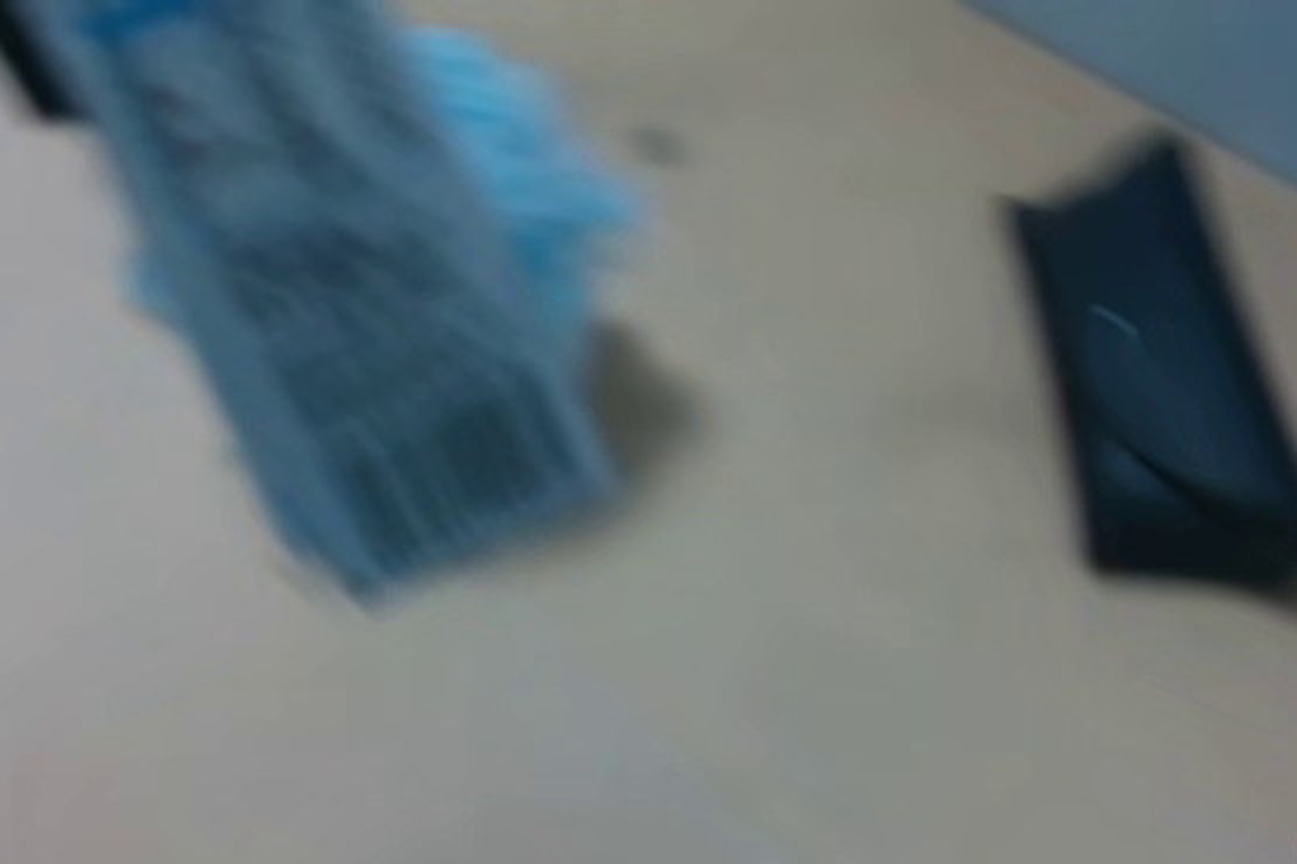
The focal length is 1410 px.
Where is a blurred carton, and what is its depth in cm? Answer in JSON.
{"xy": [356, 304], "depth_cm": 16.9}
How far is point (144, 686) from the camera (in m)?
0.432
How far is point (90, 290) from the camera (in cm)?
51.9
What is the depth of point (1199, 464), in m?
0.447
